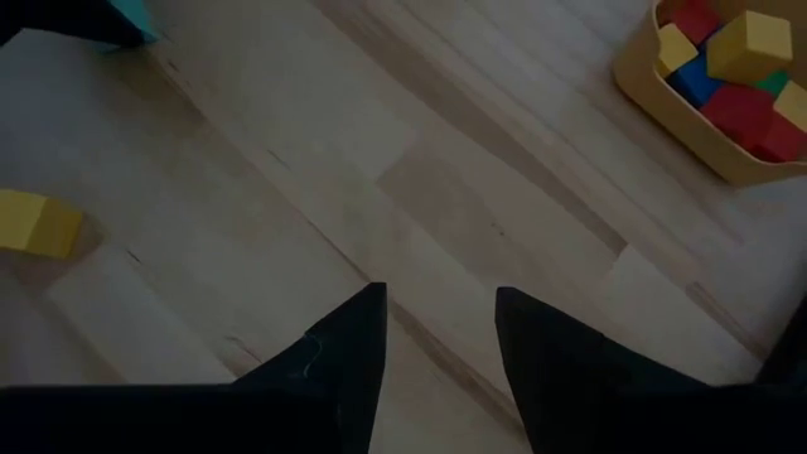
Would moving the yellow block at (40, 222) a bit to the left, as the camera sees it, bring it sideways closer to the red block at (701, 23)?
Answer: No
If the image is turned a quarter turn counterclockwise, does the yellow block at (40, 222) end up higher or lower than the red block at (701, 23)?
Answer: Lower
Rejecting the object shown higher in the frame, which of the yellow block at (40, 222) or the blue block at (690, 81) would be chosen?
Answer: The yellow block
